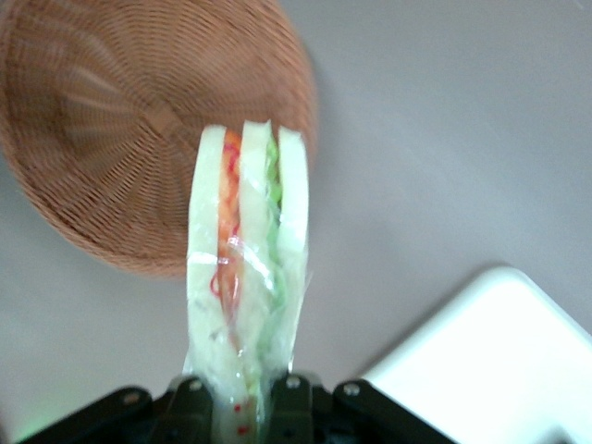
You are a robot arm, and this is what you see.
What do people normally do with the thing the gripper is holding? Eat it, often for lunch or a snack
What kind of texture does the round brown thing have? A woven wicker texture
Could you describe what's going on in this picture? A black gripper is holding a sandwich in clear plastic wrapping above a plain grey surface. A round brown wicker basket sits at the upper left, and a white object with rounded corners is at the lower right.
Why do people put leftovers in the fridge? To keep them from spoiling quickly
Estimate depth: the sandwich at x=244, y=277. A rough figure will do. roughly 118 mm
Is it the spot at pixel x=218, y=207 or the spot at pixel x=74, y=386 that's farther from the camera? the spot at pixel x=74, y=386
